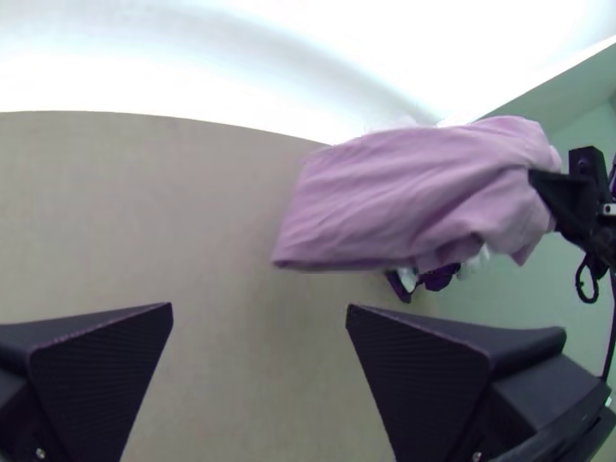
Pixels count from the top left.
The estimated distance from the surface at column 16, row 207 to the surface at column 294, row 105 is 51cm.
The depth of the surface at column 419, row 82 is 63cm.
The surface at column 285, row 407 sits 33cm from the camera.
